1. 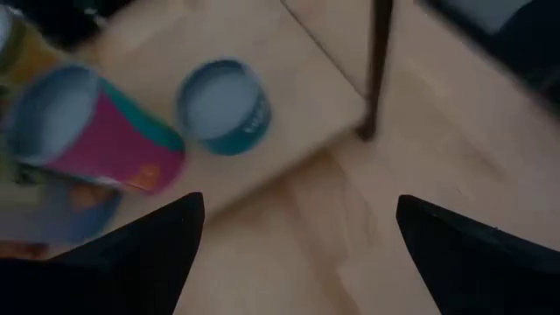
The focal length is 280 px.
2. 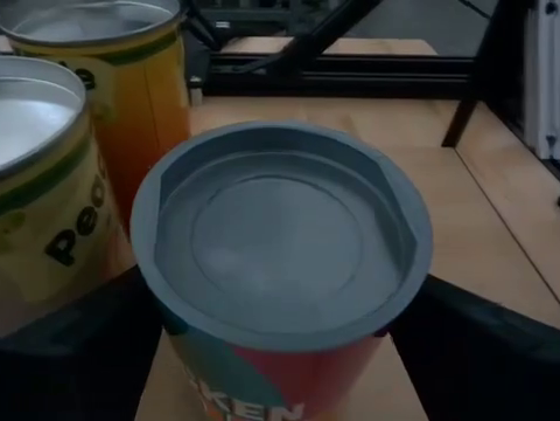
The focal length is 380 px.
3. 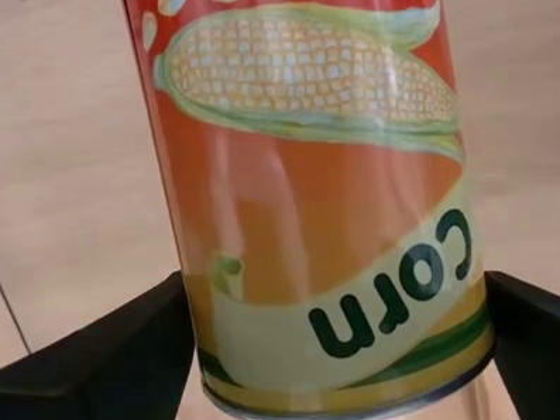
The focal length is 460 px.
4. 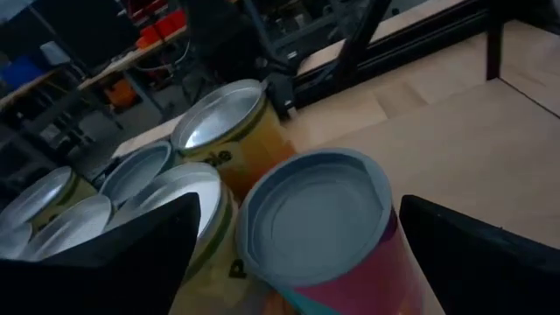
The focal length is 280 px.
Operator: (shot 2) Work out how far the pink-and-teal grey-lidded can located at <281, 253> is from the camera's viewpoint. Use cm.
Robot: approximately 8.5 centimetres
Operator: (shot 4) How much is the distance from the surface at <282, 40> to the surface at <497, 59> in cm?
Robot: approximately 275.1 centimetres
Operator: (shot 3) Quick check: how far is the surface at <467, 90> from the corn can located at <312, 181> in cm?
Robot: approximately 14.0 centimetres
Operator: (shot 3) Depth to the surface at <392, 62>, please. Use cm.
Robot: approximately 7.6 centimetres
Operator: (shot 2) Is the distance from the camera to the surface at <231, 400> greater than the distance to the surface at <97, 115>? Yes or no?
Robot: no
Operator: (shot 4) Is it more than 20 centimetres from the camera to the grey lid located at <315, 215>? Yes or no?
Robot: no
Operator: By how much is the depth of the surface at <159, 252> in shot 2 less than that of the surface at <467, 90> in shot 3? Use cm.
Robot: 10.5 centimetres
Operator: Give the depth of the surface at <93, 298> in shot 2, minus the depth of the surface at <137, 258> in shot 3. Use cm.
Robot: -13.9 centimetres
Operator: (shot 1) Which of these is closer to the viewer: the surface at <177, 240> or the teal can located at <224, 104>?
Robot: the surface at <177, 240>
